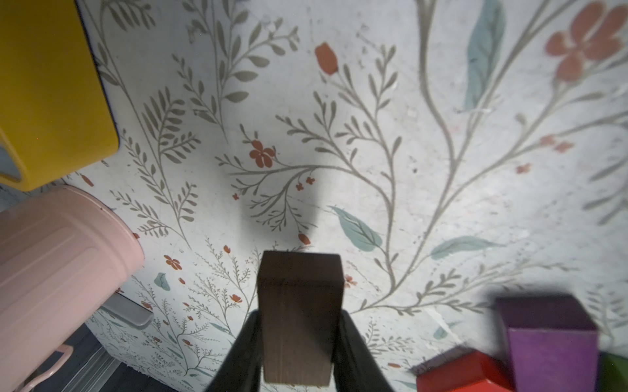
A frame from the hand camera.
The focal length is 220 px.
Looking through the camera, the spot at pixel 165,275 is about 8.0 in away.
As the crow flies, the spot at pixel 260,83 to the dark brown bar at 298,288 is 2.9 in.
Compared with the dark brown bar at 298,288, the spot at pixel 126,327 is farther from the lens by 10.5 in.
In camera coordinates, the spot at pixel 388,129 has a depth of 3.2 in.
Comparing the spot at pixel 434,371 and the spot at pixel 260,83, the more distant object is the spot at pixel 434,371.
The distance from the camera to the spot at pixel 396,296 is 5.0 in.
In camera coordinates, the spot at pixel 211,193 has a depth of 5.1 in.
